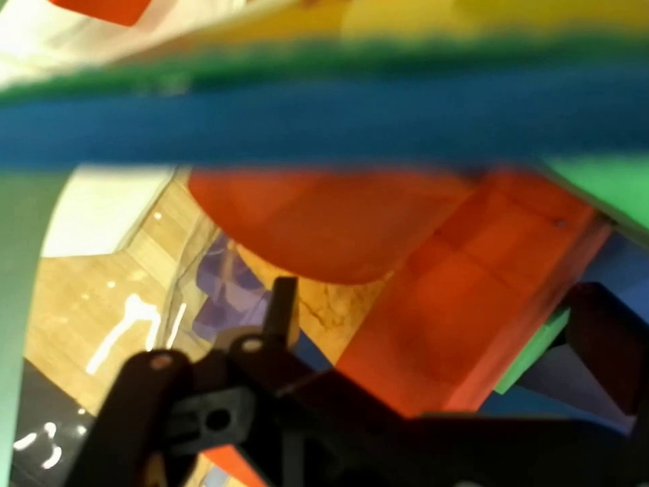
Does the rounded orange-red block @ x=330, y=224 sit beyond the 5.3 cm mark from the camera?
yes
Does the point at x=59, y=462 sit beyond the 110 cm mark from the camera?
no
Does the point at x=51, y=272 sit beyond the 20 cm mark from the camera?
yes
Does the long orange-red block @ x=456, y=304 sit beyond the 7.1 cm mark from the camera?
yes
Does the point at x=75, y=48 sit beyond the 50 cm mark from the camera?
no
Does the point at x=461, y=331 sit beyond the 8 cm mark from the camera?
yes
